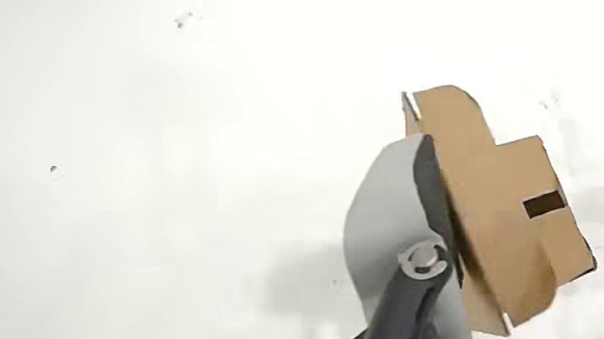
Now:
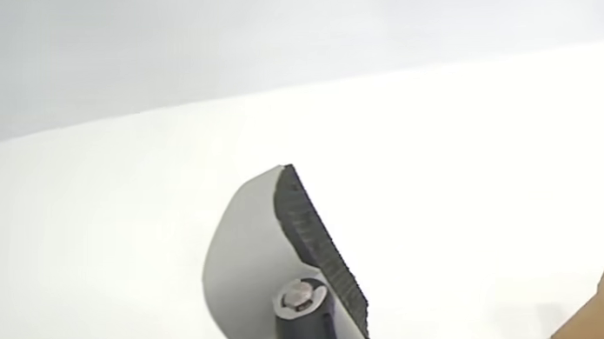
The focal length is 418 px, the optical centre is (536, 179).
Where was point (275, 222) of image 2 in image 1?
moved
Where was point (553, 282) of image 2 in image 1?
[385, 148]
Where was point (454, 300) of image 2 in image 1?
[246, 174]
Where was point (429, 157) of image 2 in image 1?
out of view
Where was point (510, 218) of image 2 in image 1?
[335, 70]
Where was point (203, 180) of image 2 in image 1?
out of view
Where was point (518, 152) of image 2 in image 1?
out of view
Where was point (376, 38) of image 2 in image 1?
out of view
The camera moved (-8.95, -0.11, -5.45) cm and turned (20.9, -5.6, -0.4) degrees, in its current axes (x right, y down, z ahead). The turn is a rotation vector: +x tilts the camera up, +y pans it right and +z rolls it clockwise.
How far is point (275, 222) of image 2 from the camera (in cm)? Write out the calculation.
Same point in image 1: it moved, so can't triangulate
Estimated depth ≈ 8.0 cm
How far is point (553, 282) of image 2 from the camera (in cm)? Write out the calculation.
Same point in image 1: (385, 148)
Lens distortion: small
Corrected for the turn = (385, 148) rotated by (-20.9, 5.6, 0.4) degrees = (425, 302)
Disparity in x = 425 - 553 = -128 px
Pixels from centre = 425 - 536 = -111 px
Depth = (focal length · move right - pixels from centre · move ahead) / disparity = (418 · (-8.95) - (-111) · (-5.45)) / (-128) = (-3741.1 - 604.95) / (-128) = -4346.05 / (-128) = 34.0 cm
